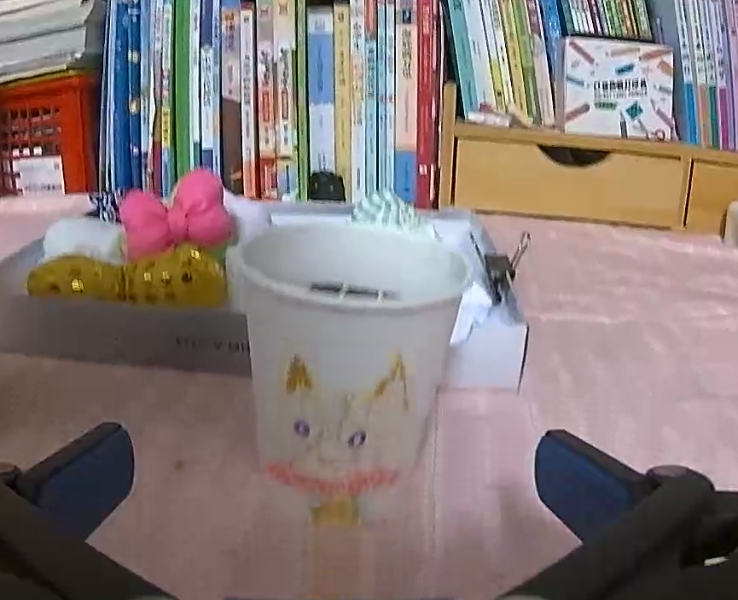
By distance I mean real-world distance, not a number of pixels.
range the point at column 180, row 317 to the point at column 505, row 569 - 18.5 cm
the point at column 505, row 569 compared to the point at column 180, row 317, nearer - the point at column 505, row 569
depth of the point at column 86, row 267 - 31.3 cm
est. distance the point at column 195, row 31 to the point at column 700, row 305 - 54.7 cm
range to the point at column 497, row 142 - 59.8 cm
